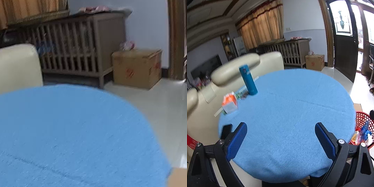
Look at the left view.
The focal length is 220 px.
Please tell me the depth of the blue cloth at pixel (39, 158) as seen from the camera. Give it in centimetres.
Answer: 45.9
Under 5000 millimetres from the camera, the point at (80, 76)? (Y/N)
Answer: Y
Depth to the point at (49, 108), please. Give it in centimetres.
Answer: 69.2
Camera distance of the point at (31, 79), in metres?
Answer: 1.151
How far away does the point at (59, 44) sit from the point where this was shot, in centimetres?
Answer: 240.4
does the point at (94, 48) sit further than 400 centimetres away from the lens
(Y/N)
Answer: N
